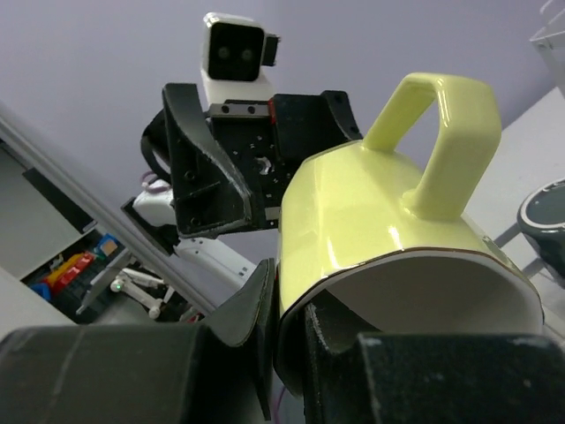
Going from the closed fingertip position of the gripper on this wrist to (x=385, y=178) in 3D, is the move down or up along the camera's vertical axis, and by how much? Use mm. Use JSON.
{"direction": "up", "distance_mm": 32}

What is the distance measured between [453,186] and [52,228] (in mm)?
3898

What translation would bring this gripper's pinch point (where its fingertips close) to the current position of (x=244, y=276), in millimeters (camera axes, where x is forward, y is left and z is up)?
(410, 70, -77)

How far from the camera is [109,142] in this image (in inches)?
29.94

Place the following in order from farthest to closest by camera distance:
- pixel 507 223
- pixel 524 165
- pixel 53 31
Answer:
pixel 53 31, pixel 524 165, pixel 507 223

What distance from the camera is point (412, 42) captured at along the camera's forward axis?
0.718 m

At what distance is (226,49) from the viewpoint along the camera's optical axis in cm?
25.2

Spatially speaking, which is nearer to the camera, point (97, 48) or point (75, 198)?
point (97, 48)

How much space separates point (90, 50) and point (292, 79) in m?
0.416

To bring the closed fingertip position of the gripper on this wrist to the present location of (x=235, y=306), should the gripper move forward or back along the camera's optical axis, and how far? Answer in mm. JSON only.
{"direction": "back", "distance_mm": 56}

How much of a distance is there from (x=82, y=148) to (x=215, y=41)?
2.158 feet

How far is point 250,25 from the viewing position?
0.248 m

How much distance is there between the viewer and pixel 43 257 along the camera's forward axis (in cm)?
308.3

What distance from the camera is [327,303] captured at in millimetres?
96

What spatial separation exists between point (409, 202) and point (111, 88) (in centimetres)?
78.8

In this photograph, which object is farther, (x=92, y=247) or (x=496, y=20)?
(x=92, y=247)

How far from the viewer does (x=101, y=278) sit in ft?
3.455

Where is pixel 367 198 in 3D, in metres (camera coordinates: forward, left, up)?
(0.119, -0.027, 0.007)

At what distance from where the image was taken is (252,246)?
858mm

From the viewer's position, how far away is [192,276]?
856 millimetres

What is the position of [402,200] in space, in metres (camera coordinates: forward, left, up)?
(0.113, -0.037, 0.005)

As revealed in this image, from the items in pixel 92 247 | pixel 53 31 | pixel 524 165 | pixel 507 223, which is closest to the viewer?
pixel 507 223

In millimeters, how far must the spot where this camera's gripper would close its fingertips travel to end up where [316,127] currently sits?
150

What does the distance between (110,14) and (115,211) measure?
0.413m

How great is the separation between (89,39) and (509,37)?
0.868 metres

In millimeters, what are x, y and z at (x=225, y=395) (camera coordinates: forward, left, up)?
(30, 6, -15)
